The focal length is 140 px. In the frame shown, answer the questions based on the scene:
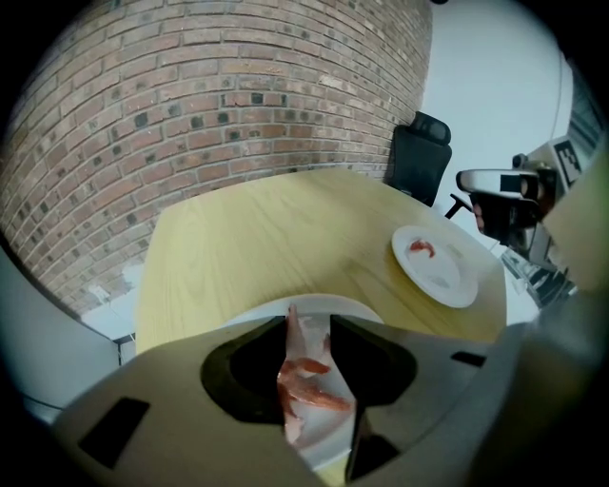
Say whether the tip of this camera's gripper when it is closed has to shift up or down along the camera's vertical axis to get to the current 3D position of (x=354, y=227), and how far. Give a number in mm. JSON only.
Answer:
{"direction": "up", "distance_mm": 81}

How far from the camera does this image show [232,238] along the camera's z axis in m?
0.195

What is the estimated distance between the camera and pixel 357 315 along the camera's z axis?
110mm

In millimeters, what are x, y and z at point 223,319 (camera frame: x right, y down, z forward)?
(-78, 70, 114)

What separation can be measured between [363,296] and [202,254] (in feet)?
0.682

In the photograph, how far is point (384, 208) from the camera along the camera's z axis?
0.279 m

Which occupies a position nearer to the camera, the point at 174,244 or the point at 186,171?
the point at 174,244

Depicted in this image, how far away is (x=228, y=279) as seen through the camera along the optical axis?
146mm

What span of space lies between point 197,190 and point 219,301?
505mm

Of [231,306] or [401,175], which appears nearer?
[231,306]

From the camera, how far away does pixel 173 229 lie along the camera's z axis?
0.677 ft

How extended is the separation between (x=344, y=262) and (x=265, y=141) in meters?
0.543

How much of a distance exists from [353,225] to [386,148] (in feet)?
3.353

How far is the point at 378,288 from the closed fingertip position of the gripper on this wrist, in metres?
0.080

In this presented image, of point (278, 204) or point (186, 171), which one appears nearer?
point (278, 204)

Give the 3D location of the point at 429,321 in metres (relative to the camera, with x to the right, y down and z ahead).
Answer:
(0.131, 0.082, 0.112)

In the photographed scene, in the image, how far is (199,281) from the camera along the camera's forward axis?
0.141m

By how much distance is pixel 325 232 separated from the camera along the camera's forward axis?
0.211 meters

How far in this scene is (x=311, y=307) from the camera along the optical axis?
0.116 metres

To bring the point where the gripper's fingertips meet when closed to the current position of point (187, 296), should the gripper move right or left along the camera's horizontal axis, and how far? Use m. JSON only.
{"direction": "left", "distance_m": 0.137}

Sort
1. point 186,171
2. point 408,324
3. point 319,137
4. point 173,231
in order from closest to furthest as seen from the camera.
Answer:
point 408,324 → point 173,231 → point 186,171 → point 319,137

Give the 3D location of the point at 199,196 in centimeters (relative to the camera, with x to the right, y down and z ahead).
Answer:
(-26.7, -12.1, 29.9)

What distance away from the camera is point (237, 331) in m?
0.065

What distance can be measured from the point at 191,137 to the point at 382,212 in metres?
0.587

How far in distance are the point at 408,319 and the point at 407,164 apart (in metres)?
1.135

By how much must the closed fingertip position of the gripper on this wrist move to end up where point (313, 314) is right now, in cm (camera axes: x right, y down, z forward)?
(-0.1, 1.1, 1.3)

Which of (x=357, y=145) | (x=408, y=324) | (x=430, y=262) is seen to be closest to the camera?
(x=408, y=324)
